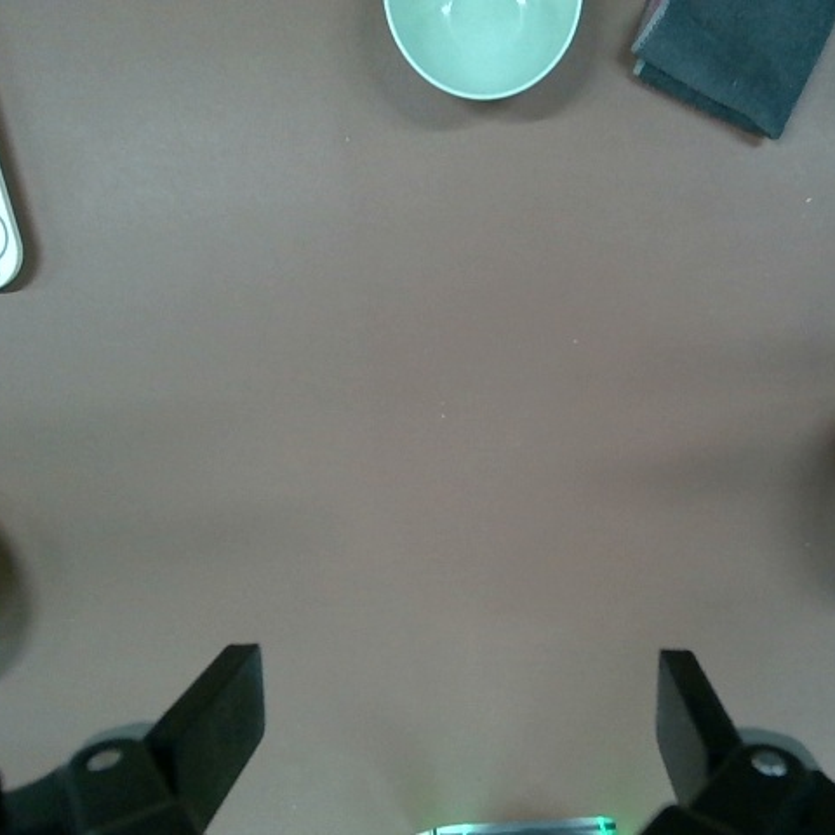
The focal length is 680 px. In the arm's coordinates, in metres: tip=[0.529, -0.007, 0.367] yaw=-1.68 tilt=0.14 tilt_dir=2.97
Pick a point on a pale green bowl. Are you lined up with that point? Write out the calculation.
Pale green bowl: pixel (474, 47)
Going straight down, the gripper lands at: (495, 378)
Error right in the image ≈ -0.012 m
Error up in the image ≈ 0.230 m
Image right, in the arm's axes = (cos(yaw), sin(yaw)) = (cos(-1.68), sin(-1.68)) = (-0.109, -0.994)
Image up, in the arm's axes = (-sin(yaw), cos(yaw)) = (0.994, -0.109)
Move = error right × image right + error up × image up = -0.012 × (-0.109, -0.994) + 0.230 × (0.994, -0.109) = (0.230, -0.013) m
Target = tip + move = (0.529, -0.007) + (0.230, -0.013) = (0.759, -0.020) m
Length of the move = √(0.230² + (-0.013)²) = 0.230 m
Lined up (within 0.02 m)? 0.230 ≥ 0.02, so no
